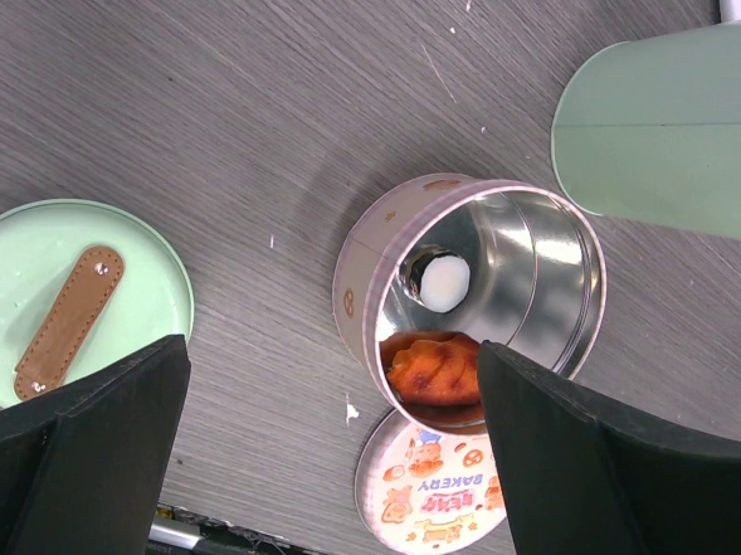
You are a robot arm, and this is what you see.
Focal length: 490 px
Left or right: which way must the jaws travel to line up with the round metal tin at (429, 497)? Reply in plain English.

The round metal tin at (429, 497) lies to the gripper's right.

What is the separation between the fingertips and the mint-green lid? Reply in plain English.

The separation between the fingertips and the mint-green lid measures 155 mm.

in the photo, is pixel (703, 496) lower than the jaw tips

Yes.

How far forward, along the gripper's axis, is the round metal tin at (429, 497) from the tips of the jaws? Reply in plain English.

Along the tool axis, the round metal tin at (429, 497) sits beyond the tool tip by 23 mm.

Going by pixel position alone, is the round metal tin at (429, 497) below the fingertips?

Yes.

